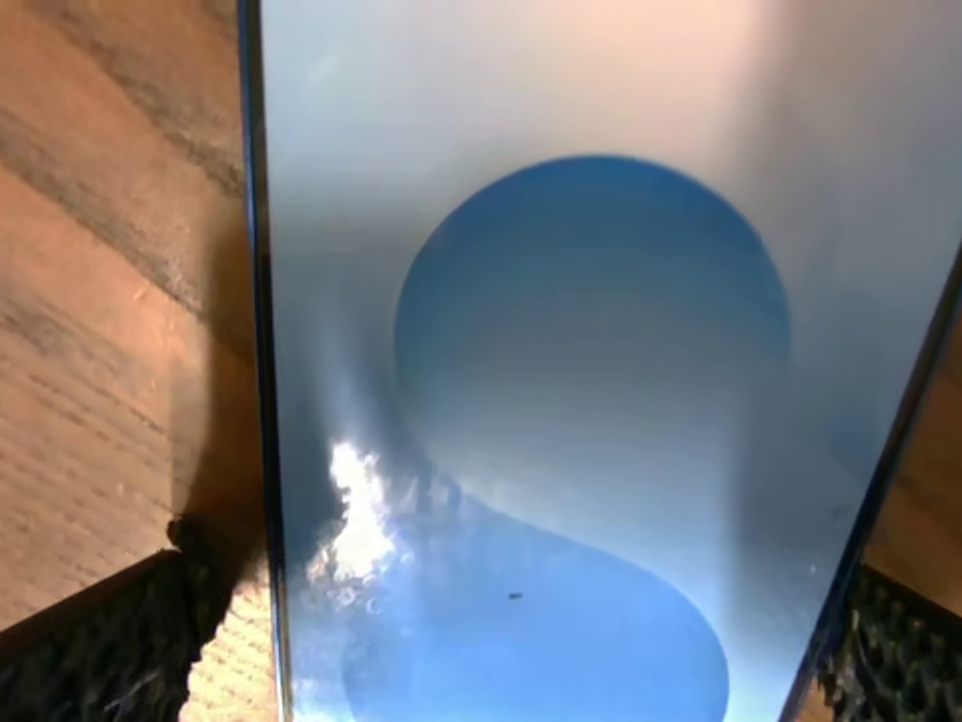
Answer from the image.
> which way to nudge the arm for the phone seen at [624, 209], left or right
Right
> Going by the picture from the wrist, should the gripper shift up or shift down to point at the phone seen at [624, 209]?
Up
